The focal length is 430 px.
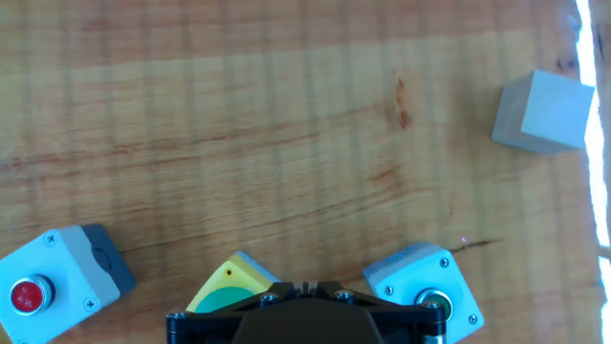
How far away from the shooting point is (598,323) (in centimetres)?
43.6

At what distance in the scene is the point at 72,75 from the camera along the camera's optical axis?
1.399ft

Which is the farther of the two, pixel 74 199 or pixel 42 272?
pixel 74 199

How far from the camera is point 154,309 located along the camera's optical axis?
16.52 inches

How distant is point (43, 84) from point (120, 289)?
217mm

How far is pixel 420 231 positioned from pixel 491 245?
72mm

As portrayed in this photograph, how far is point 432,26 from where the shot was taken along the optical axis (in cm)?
44.0

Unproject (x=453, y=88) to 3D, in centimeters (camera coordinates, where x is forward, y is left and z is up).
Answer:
(43.8, -14.7, 9.1)

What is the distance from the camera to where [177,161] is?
42.6 cm

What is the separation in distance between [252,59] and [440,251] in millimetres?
256

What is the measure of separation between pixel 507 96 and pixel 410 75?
0.095m

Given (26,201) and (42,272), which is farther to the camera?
(26,201)

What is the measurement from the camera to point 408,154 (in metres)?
0.434

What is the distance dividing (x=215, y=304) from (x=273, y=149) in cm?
16.3

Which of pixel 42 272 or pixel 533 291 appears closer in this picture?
pixel 42 272

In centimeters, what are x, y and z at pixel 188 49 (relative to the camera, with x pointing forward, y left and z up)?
(43.2, 12.0, 12.9)

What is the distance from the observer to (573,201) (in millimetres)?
438

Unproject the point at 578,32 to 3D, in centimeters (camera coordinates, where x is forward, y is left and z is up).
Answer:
(44.5, -27.8, 15.0)

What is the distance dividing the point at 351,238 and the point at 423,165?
0.103 m

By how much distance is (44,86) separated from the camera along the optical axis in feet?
1.393

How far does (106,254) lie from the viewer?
39.2cm
